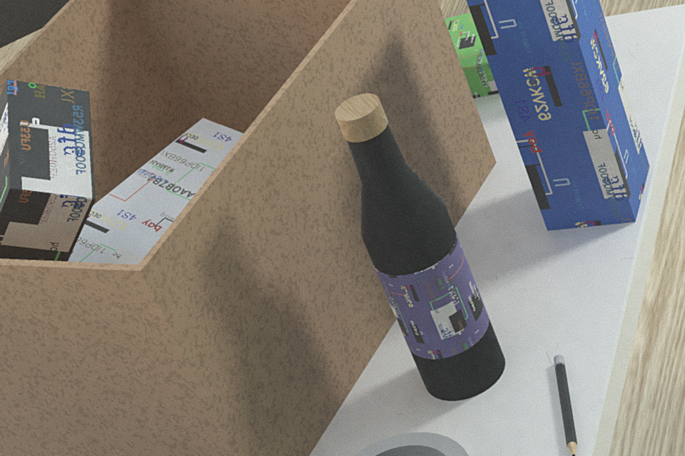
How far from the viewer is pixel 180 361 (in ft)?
3.66

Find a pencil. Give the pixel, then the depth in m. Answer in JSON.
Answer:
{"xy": [565, 404], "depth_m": 1.167}

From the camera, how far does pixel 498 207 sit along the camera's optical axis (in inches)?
54.78

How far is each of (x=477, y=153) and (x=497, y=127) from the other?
7.7 cm

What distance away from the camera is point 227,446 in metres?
1.15

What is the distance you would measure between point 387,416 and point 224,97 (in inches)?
16.31

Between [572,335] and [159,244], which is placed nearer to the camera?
[159,244]

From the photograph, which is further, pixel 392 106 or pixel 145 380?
pixel 392 106

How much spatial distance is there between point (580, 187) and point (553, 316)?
109mm

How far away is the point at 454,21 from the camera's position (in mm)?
1594

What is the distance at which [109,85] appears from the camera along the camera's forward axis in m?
1.49

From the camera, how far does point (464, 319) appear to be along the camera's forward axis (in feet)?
3.89

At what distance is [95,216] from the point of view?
1.38 m

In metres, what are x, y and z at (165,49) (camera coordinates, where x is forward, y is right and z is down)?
(1.529, -0.154, -0.156)

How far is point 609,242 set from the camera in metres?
1.30

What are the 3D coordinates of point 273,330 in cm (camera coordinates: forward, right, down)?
(118.8, -4.7, 7.0)

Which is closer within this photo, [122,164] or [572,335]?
[572,335]

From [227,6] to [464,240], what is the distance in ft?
0.94
